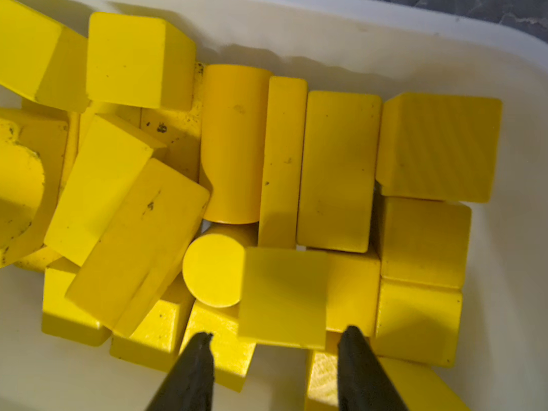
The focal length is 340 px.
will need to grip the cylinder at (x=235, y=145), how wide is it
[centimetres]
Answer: 2.7 cm or so.
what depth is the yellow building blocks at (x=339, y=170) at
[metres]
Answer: About 0.135 m.
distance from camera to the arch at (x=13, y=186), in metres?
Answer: Depth: 0.153 m.
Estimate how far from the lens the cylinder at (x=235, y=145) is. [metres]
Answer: Somewhere near 0.142 m.
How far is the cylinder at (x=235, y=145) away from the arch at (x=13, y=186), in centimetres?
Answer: Approximately 10.2 cm.
